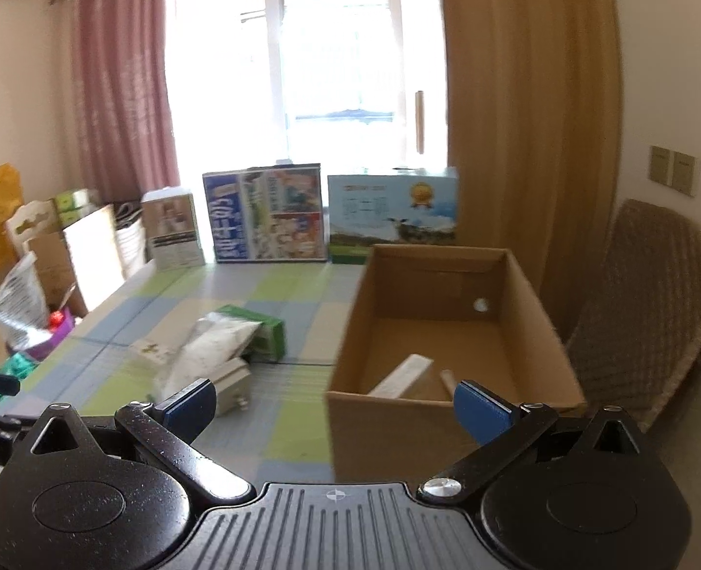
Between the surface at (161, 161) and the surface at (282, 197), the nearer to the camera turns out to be the surface at (282, 197).
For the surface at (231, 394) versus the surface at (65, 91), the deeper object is the surface at (65, 91).
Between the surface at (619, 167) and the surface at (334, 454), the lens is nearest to the surface at (334, 454).
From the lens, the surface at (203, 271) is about 79 centimetres away.
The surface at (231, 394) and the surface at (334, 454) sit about 16 centimetres from each other.
